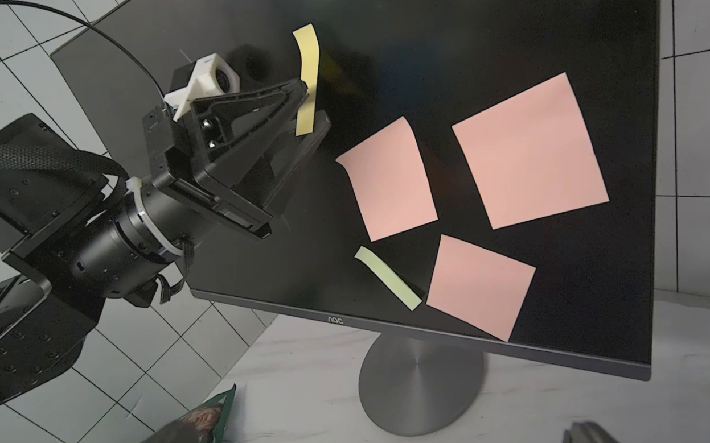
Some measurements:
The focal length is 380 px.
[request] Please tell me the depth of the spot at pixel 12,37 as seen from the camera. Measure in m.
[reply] 0.624 metres
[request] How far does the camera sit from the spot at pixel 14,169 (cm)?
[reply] 24.6 centimetres
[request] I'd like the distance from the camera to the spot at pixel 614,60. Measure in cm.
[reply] 19.6 centimetres
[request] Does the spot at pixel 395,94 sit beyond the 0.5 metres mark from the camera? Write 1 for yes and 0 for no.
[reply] 0
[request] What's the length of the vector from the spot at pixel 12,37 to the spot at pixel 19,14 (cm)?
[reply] 3.6 centimetres
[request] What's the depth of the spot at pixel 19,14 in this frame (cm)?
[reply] 62.9 centimetres
